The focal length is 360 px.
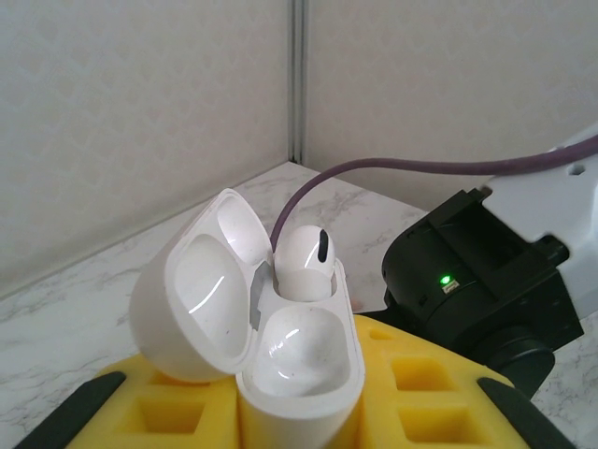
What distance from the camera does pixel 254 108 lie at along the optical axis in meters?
0.820

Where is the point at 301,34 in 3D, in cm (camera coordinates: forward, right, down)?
(81.4, 0.9, -42.5)

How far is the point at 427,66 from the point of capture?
69.2 centimetres

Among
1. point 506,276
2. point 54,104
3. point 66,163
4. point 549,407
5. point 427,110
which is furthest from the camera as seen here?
point 427,110

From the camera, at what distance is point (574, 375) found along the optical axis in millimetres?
433

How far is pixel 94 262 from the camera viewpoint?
23.45 inches

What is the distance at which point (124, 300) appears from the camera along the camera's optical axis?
1.730ft

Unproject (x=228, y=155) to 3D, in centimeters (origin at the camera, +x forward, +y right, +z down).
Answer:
(81.2, -15.3, -15.1)

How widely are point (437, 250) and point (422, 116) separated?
0.636m

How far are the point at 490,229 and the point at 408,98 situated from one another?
25.40 inches

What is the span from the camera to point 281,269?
3.23 inches

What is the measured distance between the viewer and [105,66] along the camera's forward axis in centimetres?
54.1

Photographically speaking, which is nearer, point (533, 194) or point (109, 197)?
point (533, 194)

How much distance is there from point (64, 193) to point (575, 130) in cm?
82.4

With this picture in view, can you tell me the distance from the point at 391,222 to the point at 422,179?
0.157 metres

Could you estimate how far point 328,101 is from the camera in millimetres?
867

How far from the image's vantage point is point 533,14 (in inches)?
22.04

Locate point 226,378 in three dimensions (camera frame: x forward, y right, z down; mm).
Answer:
(59, -12, 25)

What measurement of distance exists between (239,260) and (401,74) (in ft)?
2.474

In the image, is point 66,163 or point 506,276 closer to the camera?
point 506,276

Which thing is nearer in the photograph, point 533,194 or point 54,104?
point 533,194

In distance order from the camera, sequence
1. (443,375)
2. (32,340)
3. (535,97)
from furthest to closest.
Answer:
(535,97) → (32,340) → (443,375)

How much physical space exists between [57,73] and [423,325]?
571mm
